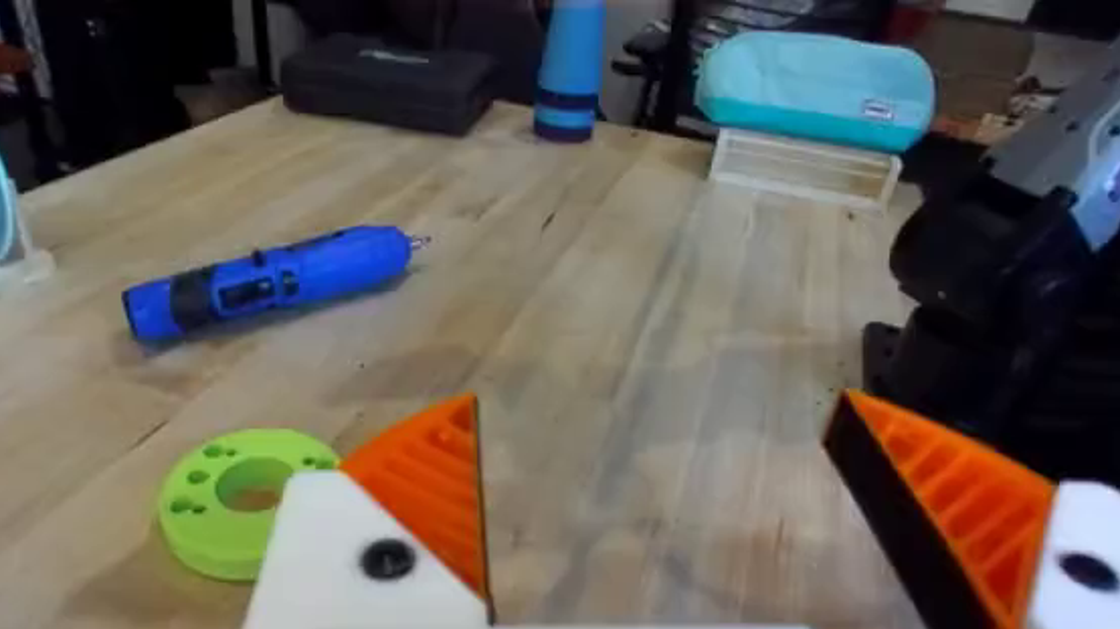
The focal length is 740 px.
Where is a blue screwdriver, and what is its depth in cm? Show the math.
Position in the image: (334, 265)
Opposite edges: (270, 250), (284, 307)
Apparent span = √((284 − 270)² + (307 − 250)²) = 59 px
True span ≈ 3.9 cm
Distance = focal length × true span ÷ apparent span = 740 × 3.9 ÷ 59 = 48.9 cm
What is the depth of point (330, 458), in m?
0.382
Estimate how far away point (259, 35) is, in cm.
266.9
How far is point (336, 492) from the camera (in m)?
0.159
